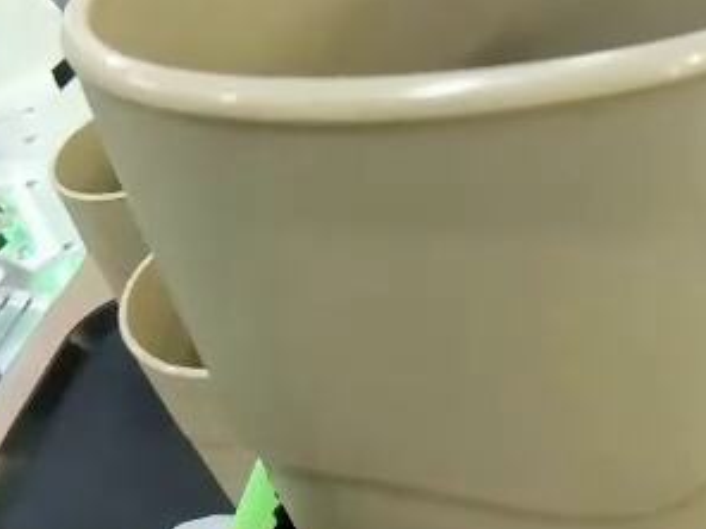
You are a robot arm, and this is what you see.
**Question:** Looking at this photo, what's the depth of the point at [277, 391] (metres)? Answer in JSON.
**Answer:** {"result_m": 0.079}

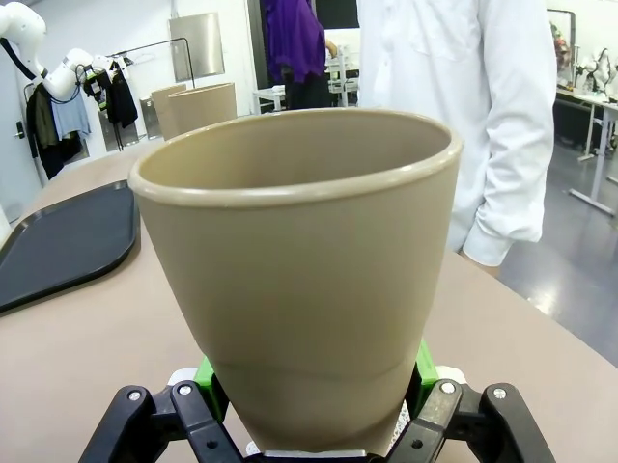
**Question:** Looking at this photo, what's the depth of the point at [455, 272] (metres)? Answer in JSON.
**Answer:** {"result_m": 0.291}

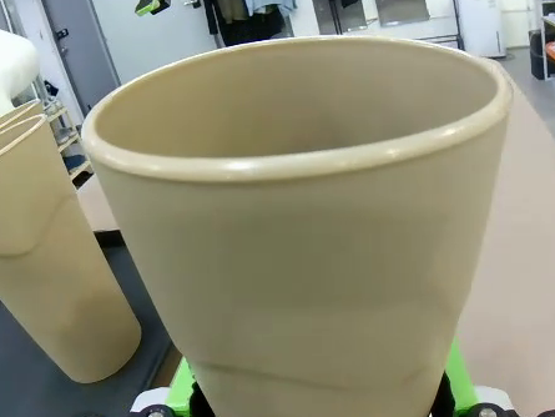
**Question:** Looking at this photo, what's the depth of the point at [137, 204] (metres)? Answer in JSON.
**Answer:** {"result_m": 0.061}

